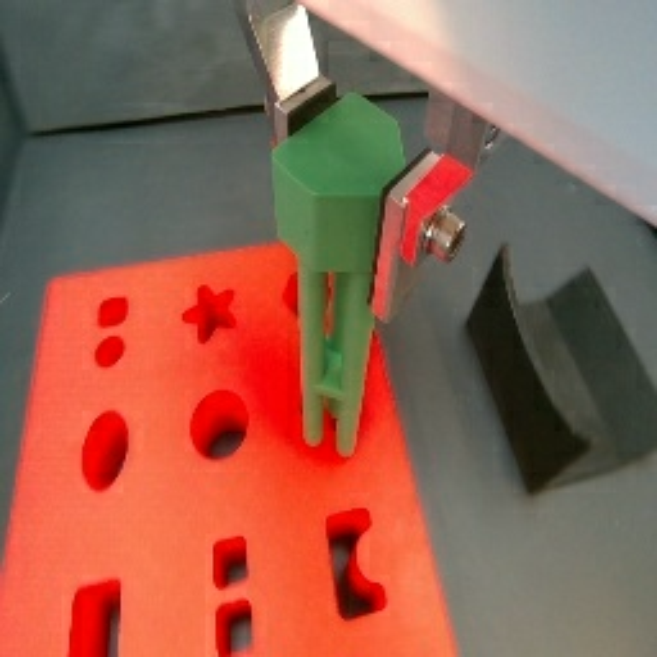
depth offset point <224, 288> relative to point <145, 550> (meters):
0.076
point <496, 545> range from camera (meters):
0.274
lens-to-point <91, 345> distance (meters):
0.268
camera range to point <517, 237> (meters):
0.397
point <229, 445> distance from viewpoint (meters):
0.288
estimated depth of point <160, 88> (meters):
0.432
point <91, 345> / point <160, 88> distance (meters):
0.263
